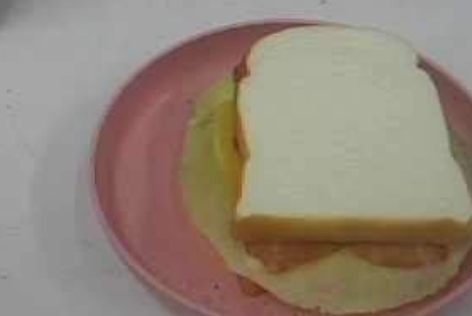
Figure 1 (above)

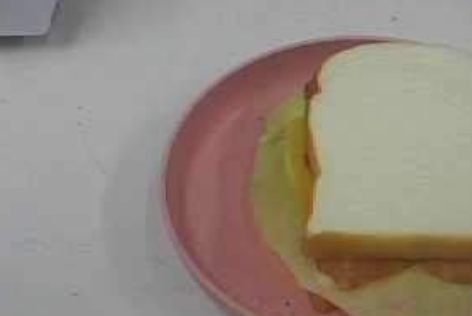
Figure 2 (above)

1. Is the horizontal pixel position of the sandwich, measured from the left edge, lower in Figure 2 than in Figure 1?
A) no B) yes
A) no
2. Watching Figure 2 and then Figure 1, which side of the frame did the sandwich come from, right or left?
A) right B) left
A) right
